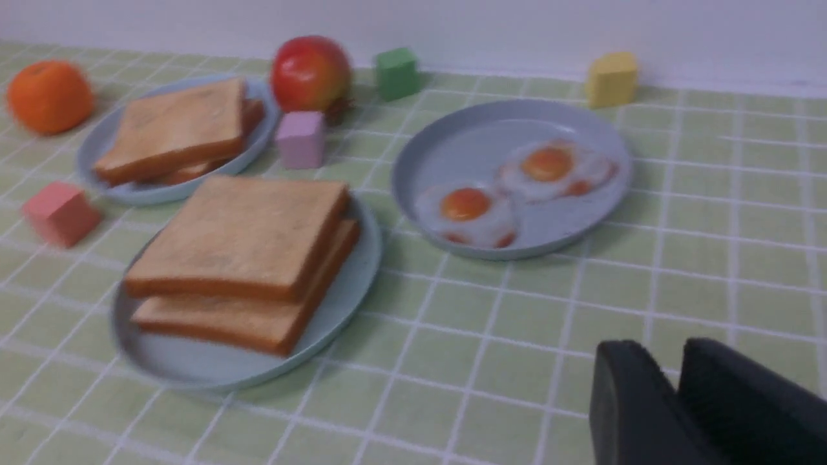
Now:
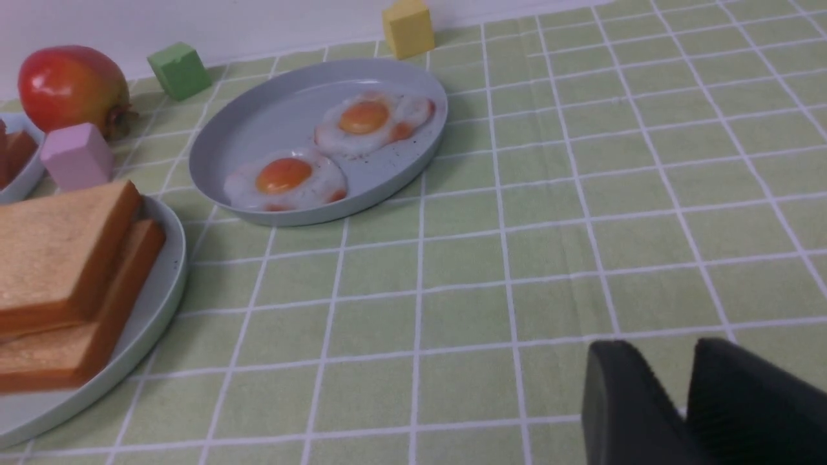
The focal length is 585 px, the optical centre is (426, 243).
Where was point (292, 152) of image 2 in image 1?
[477, 183]
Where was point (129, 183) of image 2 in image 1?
[345, 186]
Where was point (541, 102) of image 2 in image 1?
[721, 191]
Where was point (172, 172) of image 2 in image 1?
[372, 172]
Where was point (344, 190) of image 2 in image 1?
[514, 233]
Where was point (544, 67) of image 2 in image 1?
[732, 154]
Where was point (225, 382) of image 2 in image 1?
[388, 384]
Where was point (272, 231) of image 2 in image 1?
[446, 255]
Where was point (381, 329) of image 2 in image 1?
[522, 378]
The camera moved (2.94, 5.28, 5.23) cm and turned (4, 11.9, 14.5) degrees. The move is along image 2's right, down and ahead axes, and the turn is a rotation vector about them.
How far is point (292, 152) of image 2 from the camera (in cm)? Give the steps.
In image 1: (477, 183)
Lens distortion: small
Corrected for the turn = (477, 183) rotated by (-4, -11.9, -14.5) degrees = (345, 228)
Shift in y = 228 - 152 = 76 px
Pixels from centre = 228 - 243 = -15 px
Depth = (focal length · move down - pixels from centre · move ahead) / shift = (585 · 5.28 - (-15) · 5.23) / 76 = (3088.8 - (-78.45)) / 76 = 3167.25 / 76 = 41.7 cm
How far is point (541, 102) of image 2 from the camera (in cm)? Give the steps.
In image 1: (721, 191)
Lens distortion: small
Corrected for the turn = (721, 191) rotated by (-4, -11.9, -14.5) degrees = (566, 182)
Shift in y = 182 - 102 = 80 px
Pixels from centre = 182 - 243 = -61 px
Depth = (focal length · move down - pixels from centre · move ahead) / shift = (585 · 5.28 - (-61) · 5.23) / 80 = (3088.8 - (-319.03)) / 80 = 3407.83 / 80 = 42.6 cm
